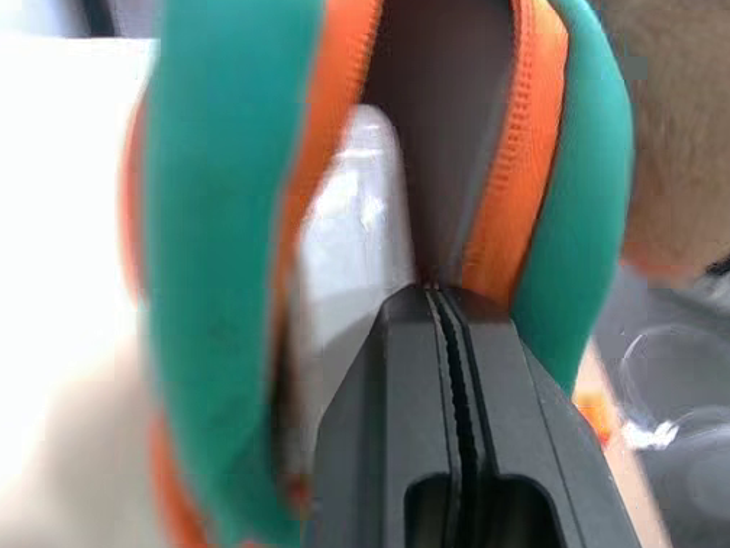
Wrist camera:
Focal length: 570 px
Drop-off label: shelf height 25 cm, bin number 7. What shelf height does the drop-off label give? The label gives a shelf height of 25 cm.
Depth check: is the spot at pixel (429, 412) in front of the point @ (355, 206) from the camera's point of view? yes
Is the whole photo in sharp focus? No, much of it is blurry, especially toward the left side.
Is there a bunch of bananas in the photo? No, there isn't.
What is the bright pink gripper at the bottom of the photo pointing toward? The gripper is dark grey, not pink.
